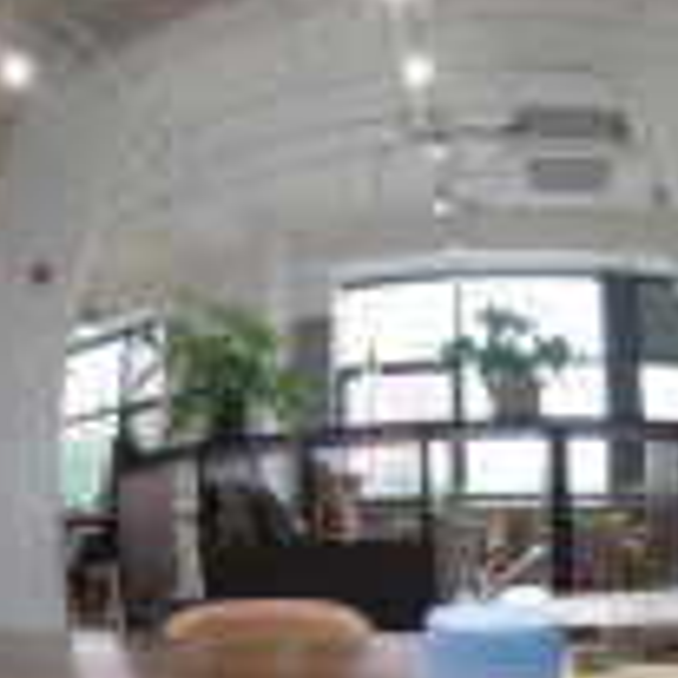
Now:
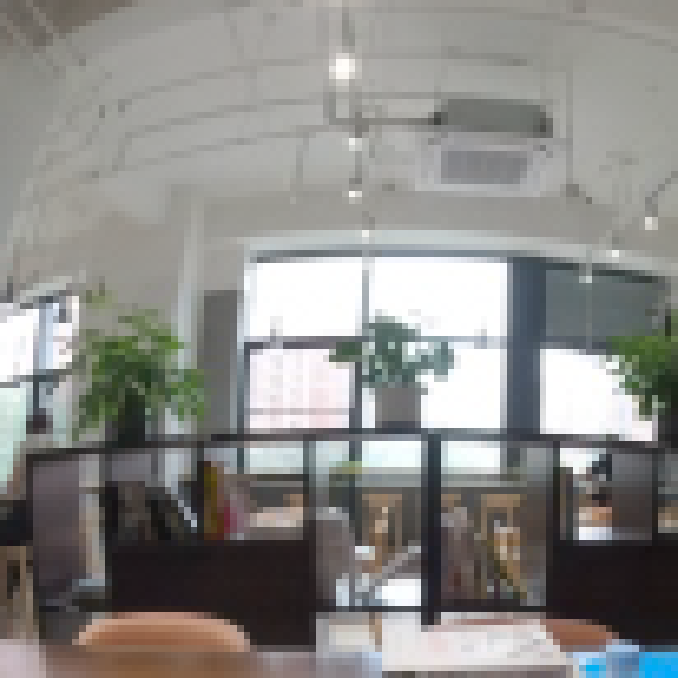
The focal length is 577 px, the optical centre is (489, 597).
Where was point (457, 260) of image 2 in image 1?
[549, 279]
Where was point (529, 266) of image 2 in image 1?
[621, 283]
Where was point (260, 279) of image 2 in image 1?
[350, 307]
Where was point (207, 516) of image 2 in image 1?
[314, 517]
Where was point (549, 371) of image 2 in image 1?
[650, 390]
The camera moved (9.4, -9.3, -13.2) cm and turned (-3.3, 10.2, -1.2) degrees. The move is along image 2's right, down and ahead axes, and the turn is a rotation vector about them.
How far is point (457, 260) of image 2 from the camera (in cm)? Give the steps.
Match in image 1: (549, 279)
Lens distortion: too large to triangulate
Depth by eye ~ 586.5 cm
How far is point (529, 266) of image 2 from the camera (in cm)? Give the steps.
Match in image 1: (621, 283)
Lens distortion: too large to triangulate
Depth by eye ~ 596.8 cm
